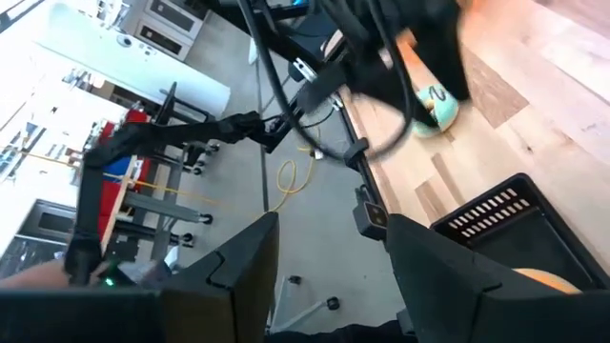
**Question:** Distance the end effector must still advance to draw even with the black slotted basket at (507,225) (cm)? Use a full sentence.
**Answer:** Along the gripper's pointing direction, the black slotted basket lies ahead of the fingertips by 20.0 cm.

**Question:** For alignment with the black slotted basket, is a rightward move of the end effector required?
**Answer:** yep

